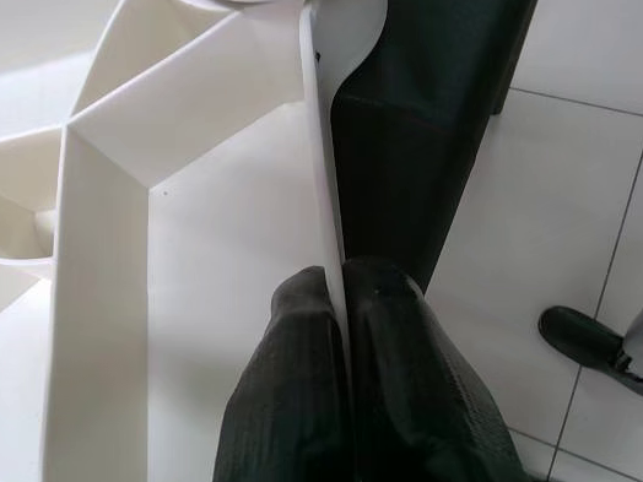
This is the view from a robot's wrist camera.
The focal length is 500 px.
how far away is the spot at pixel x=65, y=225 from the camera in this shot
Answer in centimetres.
12.0 centimetres
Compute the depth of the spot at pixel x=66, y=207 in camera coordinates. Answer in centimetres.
12.2 centimetres
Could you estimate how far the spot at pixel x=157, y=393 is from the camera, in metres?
0.125 metres
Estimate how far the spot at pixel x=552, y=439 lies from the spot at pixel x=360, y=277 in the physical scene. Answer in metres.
0.755 metres
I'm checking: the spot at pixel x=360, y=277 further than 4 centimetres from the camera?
yes
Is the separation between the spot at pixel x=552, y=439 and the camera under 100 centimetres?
yes
